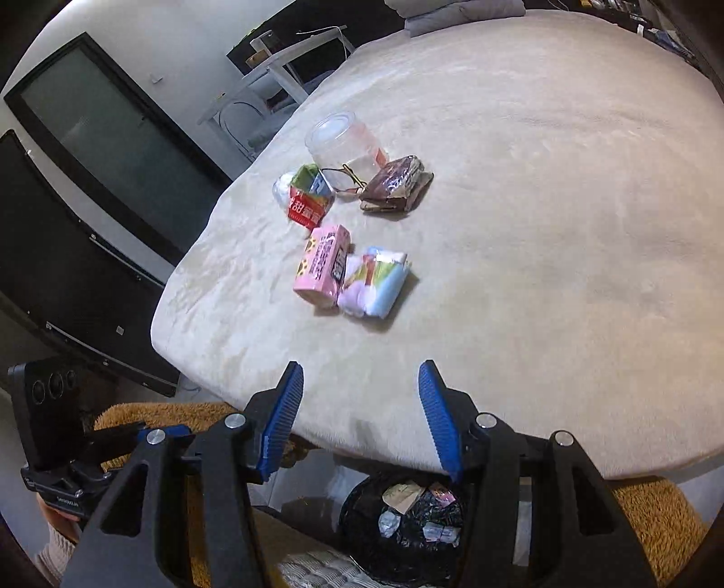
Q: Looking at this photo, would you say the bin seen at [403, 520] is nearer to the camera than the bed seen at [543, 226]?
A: No.
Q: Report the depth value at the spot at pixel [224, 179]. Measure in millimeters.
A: 1567 mm.
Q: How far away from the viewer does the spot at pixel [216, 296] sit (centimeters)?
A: 31.9 cm.
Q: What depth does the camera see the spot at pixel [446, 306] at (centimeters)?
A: 17.2 cm.
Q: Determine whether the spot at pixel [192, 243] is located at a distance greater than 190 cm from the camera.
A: No.
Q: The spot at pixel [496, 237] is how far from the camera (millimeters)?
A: 171 mm.
